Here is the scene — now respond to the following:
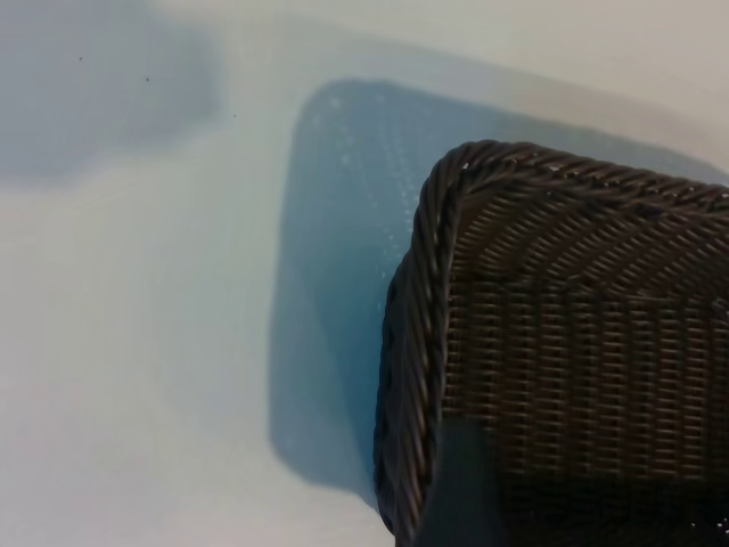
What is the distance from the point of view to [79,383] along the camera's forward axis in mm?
248

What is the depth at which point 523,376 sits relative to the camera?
1.017 feet

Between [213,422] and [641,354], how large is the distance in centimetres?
23.2

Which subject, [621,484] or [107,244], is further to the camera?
[621,484]

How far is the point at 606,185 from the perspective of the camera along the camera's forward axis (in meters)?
0.246

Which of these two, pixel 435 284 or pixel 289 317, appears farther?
pixel 289 317

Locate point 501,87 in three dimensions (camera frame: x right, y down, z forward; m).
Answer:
(0.075, -0.097, 0.340)

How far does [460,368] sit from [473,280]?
0.149 ft

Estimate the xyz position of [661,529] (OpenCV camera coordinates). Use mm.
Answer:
(158, 147, 324)

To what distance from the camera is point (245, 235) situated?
280 mm

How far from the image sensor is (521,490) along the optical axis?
11.88 inches

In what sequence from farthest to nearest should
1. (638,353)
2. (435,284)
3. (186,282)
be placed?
(638,353) → (186,282) → (435,284)

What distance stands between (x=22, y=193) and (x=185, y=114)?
0.250 ft

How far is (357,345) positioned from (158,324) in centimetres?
9.3

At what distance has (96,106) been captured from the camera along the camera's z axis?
26.3 cm

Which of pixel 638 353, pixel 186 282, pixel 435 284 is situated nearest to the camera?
pixel 435 284

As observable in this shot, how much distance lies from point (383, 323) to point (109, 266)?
12.9 centimetres

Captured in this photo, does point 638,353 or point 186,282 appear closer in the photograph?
point 186,282

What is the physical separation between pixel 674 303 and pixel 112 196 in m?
0.304

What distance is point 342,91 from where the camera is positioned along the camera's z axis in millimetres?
306

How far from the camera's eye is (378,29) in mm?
317

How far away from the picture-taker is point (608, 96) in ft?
1.198

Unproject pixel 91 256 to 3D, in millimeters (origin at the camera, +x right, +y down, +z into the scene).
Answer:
(-119, 0, 255)
